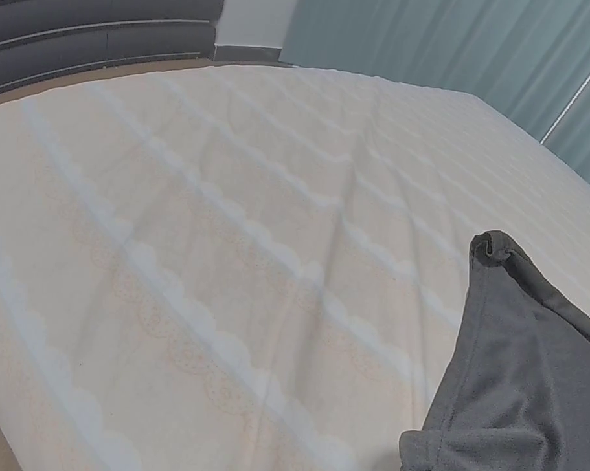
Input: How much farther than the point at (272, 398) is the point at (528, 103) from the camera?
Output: 109.6 cm.
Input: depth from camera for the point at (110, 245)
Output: 21.6 cm.
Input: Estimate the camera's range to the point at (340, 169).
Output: 35.3 cm.
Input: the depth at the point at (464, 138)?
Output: 62.5 cm.
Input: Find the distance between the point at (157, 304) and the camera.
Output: 19.2 cm.
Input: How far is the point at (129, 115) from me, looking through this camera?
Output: 34.0 cm.
